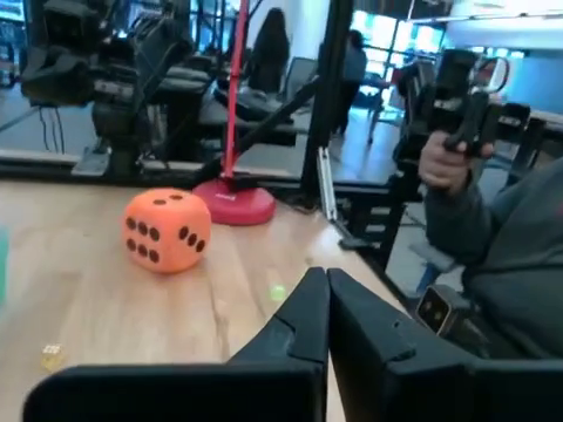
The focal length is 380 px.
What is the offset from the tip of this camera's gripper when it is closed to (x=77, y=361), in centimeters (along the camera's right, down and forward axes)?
(-18.2, 10.5, 20.7)

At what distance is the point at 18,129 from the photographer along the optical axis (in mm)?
3581

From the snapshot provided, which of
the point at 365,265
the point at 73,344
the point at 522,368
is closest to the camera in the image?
the point at 522,368

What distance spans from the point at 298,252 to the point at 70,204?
356 millimetres

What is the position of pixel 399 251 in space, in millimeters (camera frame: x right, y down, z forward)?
(279, 96, 889)

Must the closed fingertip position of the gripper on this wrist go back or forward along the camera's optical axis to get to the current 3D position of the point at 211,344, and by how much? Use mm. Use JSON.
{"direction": "forward", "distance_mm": 249}

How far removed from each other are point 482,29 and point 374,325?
15.004 feet

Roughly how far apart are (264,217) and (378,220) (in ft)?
1.08

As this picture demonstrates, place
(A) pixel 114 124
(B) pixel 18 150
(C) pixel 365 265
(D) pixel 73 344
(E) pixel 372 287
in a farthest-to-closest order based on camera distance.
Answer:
(B) pixel 18 150 → (A) pixel 114 124 → (C) pixel 365 265 → (E) pixel 372 287 → (D) pixel 73 344

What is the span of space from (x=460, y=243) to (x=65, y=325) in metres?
0.56

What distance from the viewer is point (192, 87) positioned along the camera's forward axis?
1056mm

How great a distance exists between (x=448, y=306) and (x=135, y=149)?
0.57 metres

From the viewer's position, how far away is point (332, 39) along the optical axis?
2.210 ft

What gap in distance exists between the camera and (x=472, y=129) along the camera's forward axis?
1.568 ft

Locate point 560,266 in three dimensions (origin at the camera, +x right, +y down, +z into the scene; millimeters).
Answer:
(348, 70, 462)

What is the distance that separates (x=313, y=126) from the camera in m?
0.74

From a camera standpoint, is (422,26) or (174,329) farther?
(422,26)

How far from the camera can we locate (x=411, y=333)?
0.07 metres

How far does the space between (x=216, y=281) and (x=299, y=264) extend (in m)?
0.12

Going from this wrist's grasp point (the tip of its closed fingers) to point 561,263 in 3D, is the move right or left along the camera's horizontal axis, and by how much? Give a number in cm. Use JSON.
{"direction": "right", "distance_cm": 33.4}

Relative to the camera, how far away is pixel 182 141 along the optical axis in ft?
3.32

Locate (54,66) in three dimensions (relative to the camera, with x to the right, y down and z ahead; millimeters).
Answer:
(-259, -166, 438)

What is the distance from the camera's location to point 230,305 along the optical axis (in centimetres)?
41.7

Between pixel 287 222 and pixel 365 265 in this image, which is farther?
pixel 287 222

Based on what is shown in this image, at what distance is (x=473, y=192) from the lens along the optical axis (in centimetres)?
56.1

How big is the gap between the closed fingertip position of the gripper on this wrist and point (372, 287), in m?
0.41
